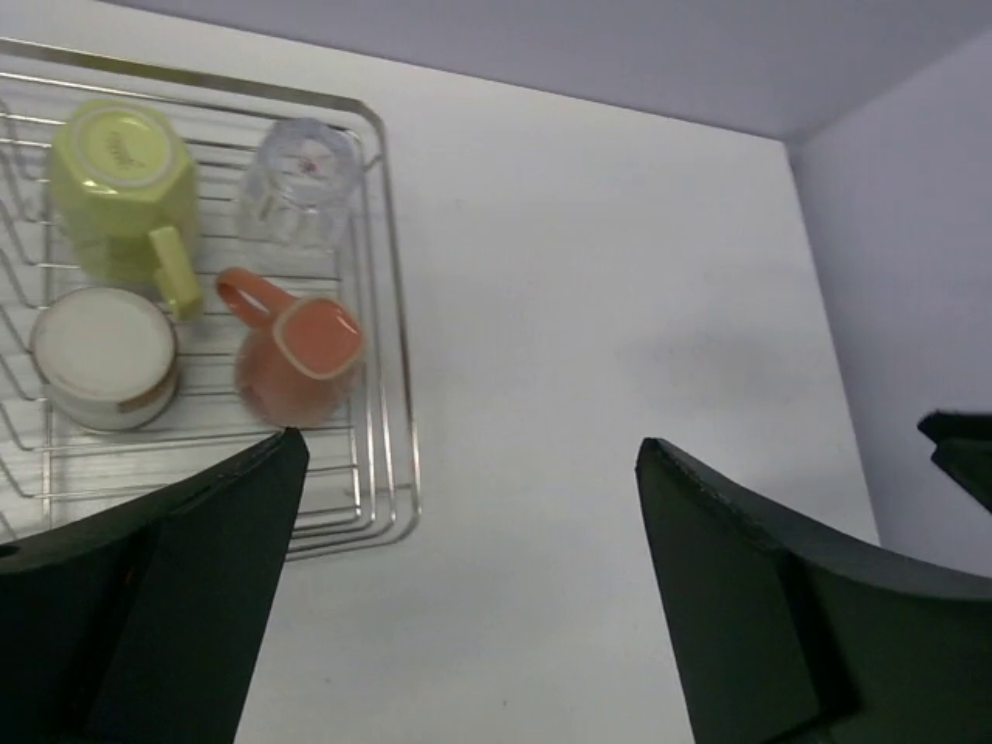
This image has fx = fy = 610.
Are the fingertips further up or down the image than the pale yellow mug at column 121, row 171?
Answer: down
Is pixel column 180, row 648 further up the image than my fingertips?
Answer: no
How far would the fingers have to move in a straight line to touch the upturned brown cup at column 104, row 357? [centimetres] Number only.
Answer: 26.6
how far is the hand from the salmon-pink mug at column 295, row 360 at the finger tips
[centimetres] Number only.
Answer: 23.0
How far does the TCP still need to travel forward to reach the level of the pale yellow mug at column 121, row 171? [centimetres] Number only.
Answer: 20.5
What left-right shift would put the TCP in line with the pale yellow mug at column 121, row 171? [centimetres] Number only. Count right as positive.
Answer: -19.6
